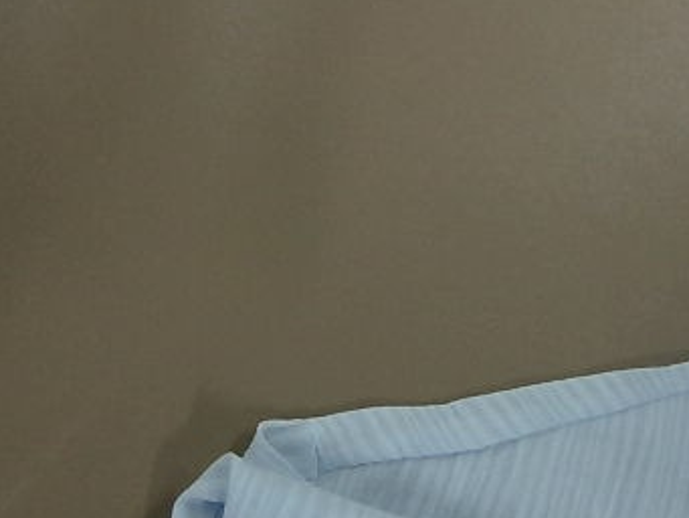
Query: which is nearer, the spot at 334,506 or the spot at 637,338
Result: The spot at 334,506
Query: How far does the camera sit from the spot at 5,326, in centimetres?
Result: ~26.9 centimeters
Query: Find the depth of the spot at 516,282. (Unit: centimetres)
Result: ~30.1 centimeters
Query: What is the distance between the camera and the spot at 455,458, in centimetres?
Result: ~28.7 centimeters
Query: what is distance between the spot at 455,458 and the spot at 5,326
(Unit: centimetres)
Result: ~13.6 centimeters
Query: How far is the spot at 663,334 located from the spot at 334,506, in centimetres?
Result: ~12.4 centimeters
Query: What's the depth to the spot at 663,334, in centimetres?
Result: ~30.8 centimeters
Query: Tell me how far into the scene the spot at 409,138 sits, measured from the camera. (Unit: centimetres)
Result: ~30.4 centimeters
